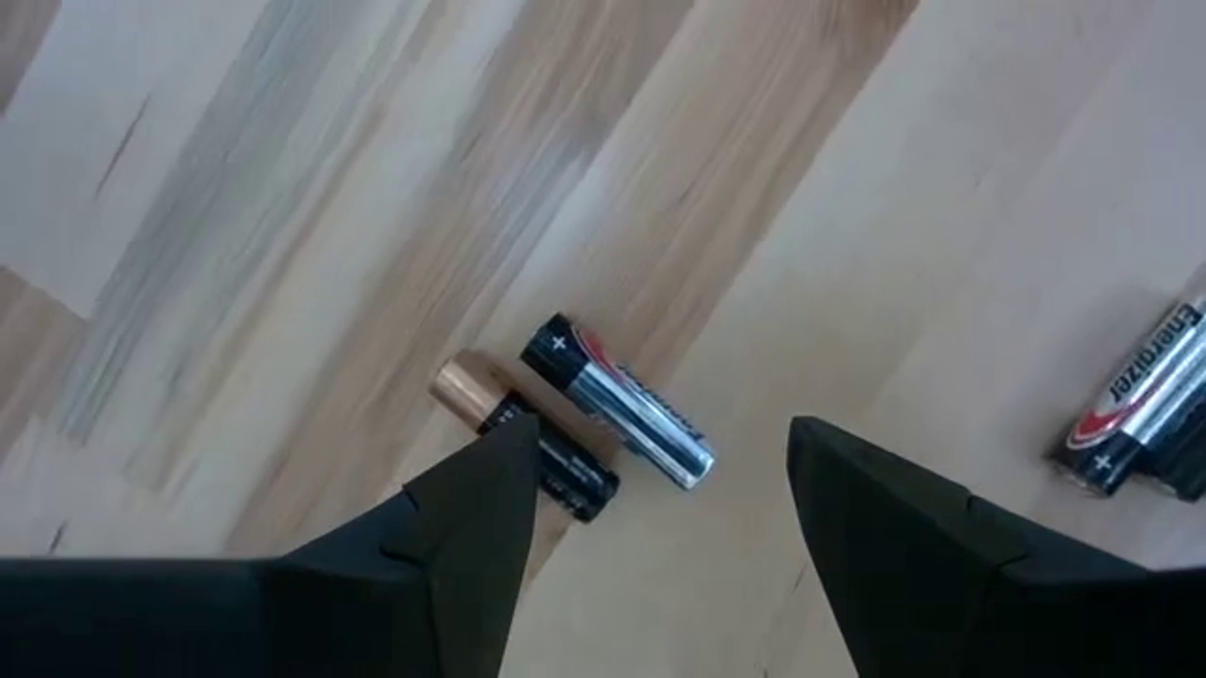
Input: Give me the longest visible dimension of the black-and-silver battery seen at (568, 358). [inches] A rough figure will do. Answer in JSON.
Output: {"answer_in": 2}
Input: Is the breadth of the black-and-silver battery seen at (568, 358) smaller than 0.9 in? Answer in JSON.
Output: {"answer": true}
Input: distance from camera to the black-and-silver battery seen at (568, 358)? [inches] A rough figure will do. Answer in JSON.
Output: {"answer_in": 5}
